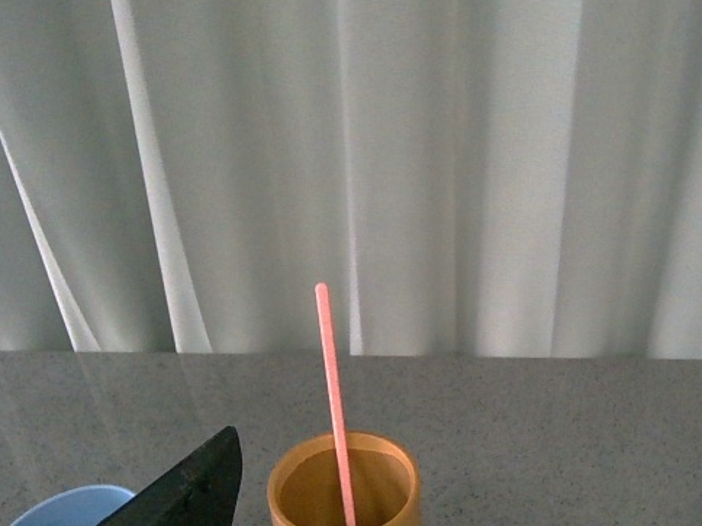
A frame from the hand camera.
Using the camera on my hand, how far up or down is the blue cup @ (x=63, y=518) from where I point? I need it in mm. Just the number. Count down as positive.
202
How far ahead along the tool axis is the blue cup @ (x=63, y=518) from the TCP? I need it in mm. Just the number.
154
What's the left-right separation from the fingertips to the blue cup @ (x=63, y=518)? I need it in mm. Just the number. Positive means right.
-218
